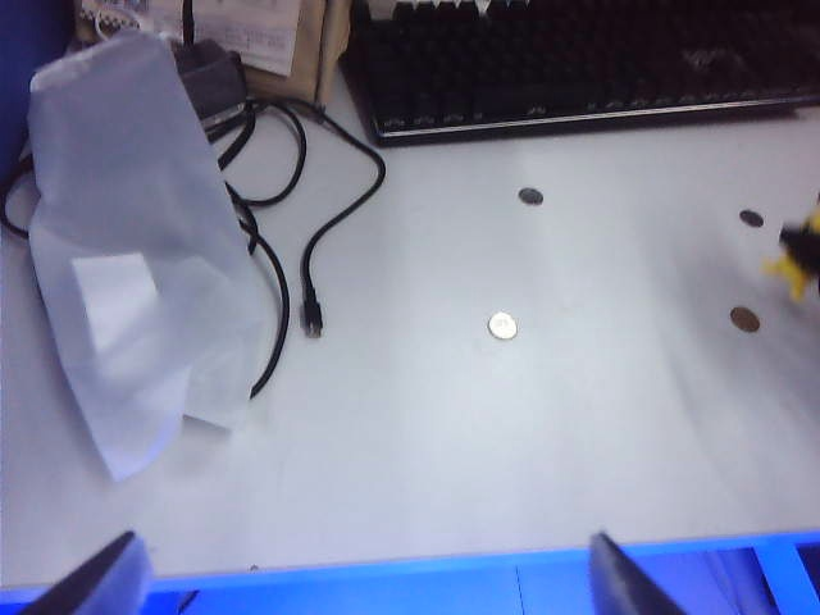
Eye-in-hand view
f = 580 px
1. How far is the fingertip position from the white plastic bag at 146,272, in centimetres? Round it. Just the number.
27
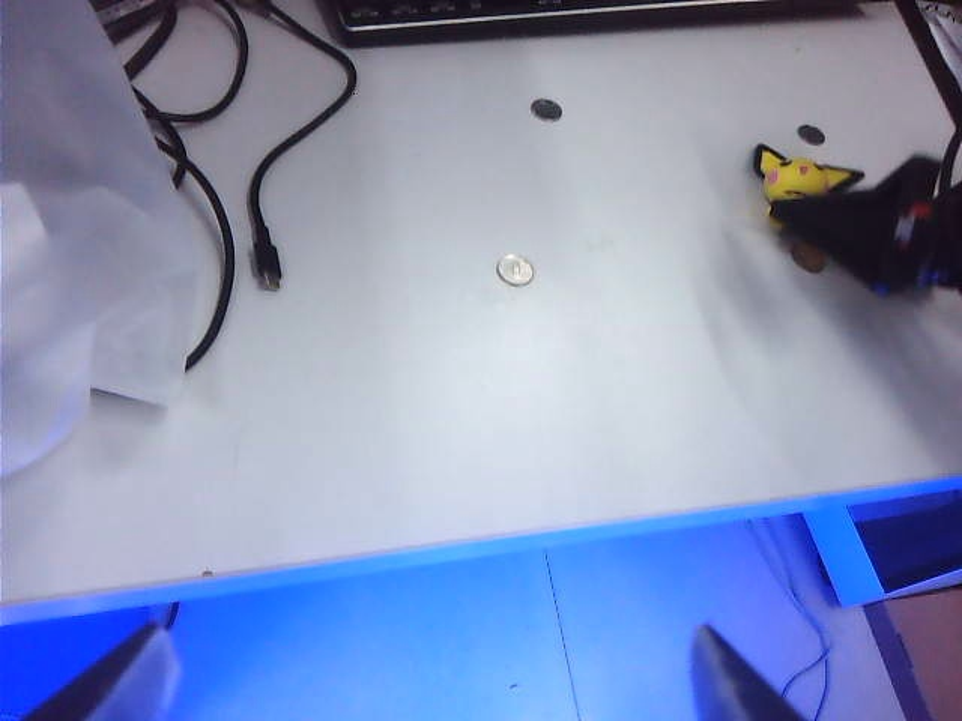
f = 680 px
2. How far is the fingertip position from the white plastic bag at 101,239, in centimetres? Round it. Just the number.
25
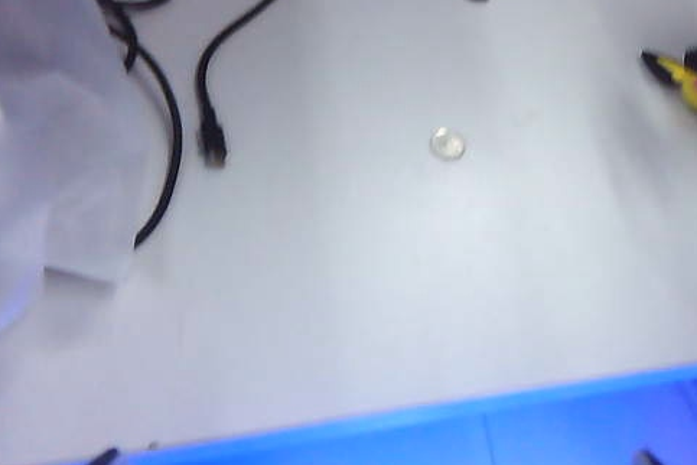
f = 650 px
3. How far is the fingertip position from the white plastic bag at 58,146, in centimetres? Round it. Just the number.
24
